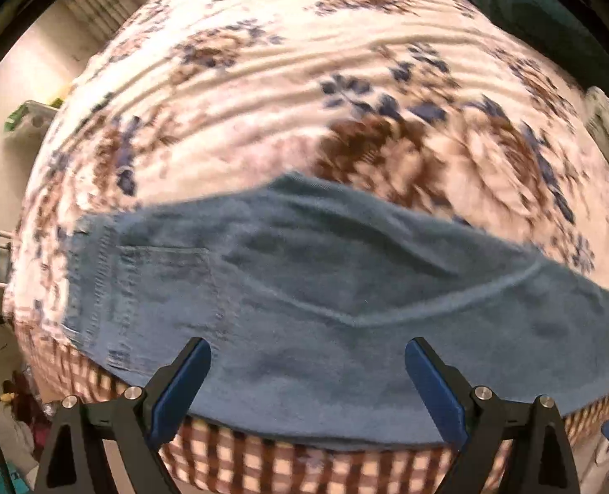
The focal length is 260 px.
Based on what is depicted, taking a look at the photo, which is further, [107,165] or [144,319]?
[107,165]

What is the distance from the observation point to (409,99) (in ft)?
0.858

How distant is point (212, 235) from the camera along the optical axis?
0.735 feet

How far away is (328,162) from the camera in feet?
0.821

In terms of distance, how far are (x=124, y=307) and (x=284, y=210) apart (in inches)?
7.90

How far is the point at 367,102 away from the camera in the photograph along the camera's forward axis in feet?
0.870

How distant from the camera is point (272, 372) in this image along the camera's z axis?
0.189 m

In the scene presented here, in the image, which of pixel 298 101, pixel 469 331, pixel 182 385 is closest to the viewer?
pixel 182 385

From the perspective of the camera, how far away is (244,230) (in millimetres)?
221

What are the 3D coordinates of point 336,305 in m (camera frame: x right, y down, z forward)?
(0.025, 0.047, 0.200)

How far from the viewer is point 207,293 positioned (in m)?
0.216

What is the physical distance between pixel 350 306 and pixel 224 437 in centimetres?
17.3

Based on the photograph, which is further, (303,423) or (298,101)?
(298,101)

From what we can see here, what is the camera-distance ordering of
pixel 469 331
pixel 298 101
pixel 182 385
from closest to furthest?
pixel 182 385
pixel 469 331
pixel 298 101

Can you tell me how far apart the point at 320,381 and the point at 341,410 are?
0.031 metres

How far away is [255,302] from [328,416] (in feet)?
0.374

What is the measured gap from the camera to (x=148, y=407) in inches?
2.23

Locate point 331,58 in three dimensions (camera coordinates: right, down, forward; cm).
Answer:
(3.7, -27.3, 29.5)

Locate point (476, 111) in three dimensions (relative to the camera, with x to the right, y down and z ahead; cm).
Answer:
(22.5, -18.5, 24.9)

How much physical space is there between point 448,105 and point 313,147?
190 millimetres

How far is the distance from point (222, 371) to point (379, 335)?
13.5 cm

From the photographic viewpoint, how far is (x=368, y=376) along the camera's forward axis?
179mm

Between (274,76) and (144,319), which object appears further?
(274,76)
